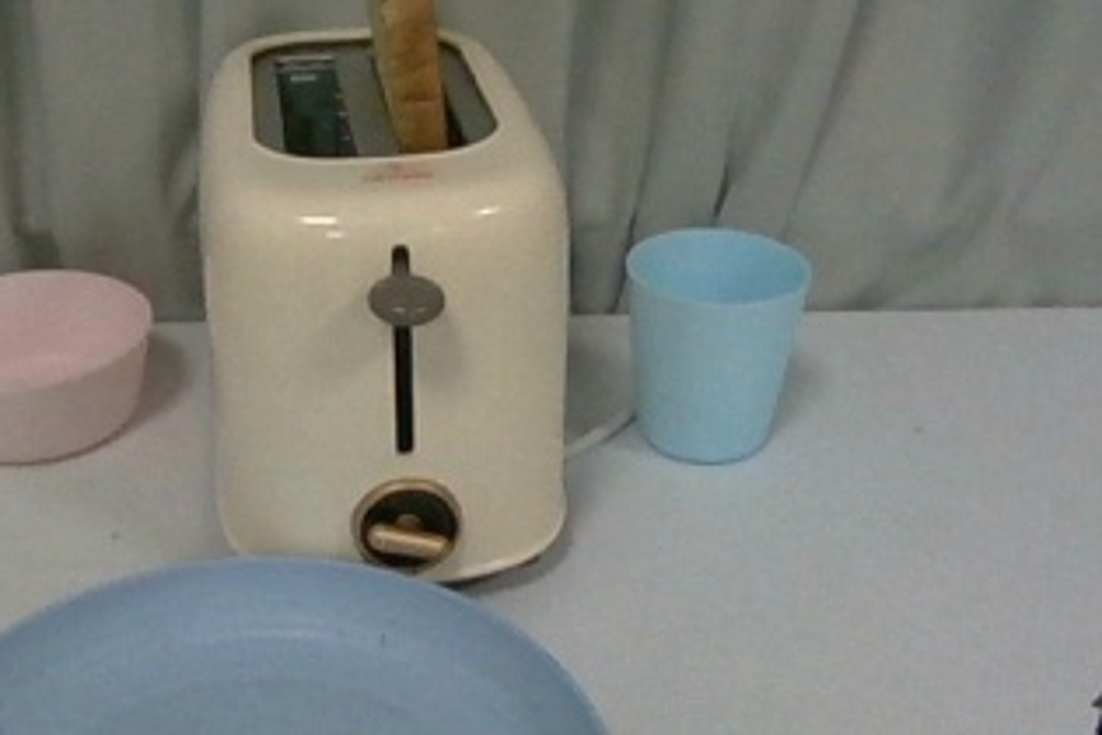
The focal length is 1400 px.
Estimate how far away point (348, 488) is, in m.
0.494
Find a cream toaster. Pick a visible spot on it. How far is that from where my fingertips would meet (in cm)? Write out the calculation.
Where the fingertips would meet: pixel (460, 711), depth ~ 10.0 cm
Cream toaster: pixel (386, 292), depth ~ 44.5 cm
Forward = object depth - fingertip depth = 44.5 - 10.0 = 34.5 cm
Right of the fingertips ~ 0.3 cm
Down from the fingertips ~ -5.6 cm
Straight-line distance = sqrt(forward**2 + right**2 + down**2) = sqrt(34.5**2 + 0.3**2 + (-5.6)**2) = 35.0 cm
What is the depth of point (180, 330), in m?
0.724
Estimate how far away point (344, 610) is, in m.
0.496
